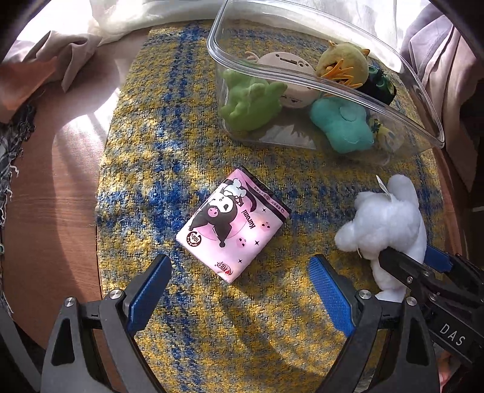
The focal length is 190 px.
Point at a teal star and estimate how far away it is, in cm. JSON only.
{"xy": [342, 124], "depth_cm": 15.2}
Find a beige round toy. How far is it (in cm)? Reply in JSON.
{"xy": [287, 61], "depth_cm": 14.3}
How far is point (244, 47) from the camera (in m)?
0.19
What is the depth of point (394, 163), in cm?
18.3
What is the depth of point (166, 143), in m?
0.16
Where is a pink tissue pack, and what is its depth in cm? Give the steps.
Location: (231, 225)
Endpoints: (202, 261), (266, 187)
Size in the image = √((266 - 202)² + (261 - 187)²) = 98 px
True size ≈ 7.1 cm
Distance = focal length · true size / size in the image = 190 · 7.1 / 98 = 13.8 cm
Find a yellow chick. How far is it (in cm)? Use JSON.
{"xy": [345, 66], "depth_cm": 11.9}
